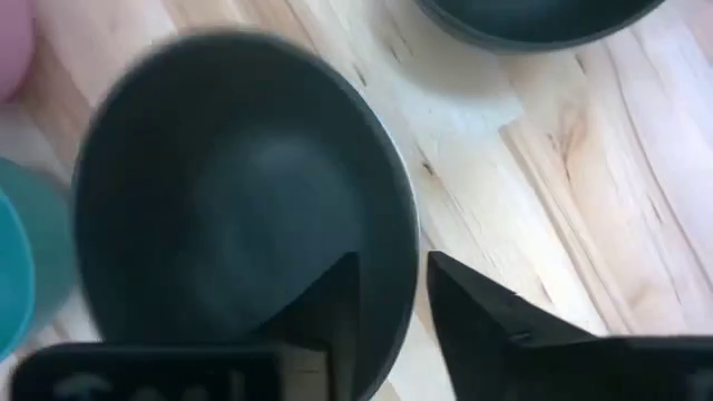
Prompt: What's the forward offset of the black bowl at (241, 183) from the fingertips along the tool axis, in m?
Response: Still 0.080 m.

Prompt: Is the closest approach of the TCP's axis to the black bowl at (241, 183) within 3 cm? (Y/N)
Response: N

